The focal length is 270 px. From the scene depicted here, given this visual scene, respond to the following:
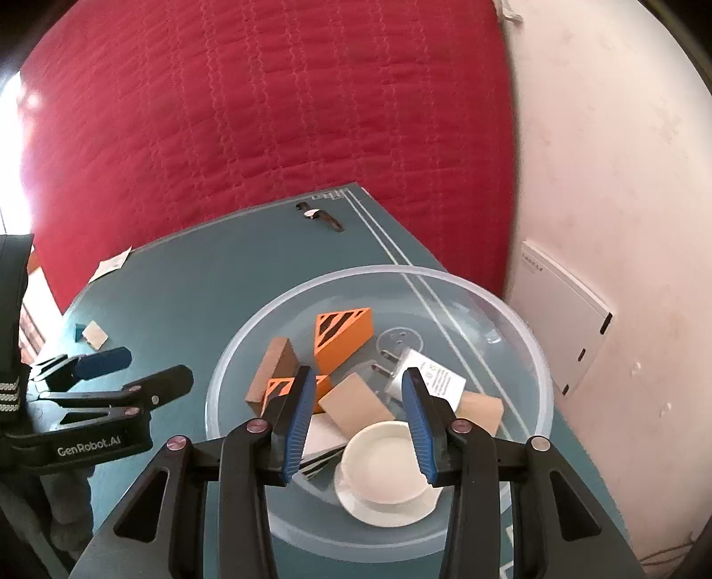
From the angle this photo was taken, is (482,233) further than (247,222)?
Yes

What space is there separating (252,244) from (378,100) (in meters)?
0.455

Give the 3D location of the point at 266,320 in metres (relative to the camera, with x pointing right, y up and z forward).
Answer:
(-0.074, -0.016, 0.218)

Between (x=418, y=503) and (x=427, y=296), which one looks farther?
(x=427, y=296)

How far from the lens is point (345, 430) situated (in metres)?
0.148

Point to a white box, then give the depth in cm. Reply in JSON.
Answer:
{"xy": [565, 311], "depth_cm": 61.1}

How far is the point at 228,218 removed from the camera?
1.879 feet

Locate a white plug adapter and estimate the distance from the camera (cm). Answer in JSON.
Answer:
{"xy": [442, 381], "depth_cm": 16.0}

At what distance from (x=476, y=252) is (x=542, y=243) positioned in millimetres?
222

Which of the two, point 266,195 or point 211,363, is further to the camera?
point 266,195

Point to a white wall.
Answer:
(623, 178)

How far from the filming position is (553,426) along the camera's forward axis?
137mm

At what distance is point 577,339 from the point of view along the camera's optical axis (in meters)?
0.570

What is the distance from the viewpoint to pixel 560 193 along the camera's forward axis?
1.794 feet

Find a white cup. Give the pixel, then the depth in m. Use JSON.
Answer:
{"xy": [385, 463], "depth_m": 0.127}

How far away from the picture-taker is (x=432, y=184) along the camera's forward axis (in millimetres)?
663

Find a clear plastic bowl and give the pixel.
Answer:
[508, 314]

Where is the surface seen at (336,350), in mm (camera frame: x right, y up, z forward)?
(-14, -36, 196)

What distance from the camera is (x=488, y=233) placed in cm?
78.0

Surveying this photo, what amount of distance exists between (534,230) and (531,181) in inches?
6.02

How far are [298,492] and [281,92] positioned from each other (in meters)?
0.696

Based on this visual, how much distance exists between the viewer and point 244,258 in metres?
0.391
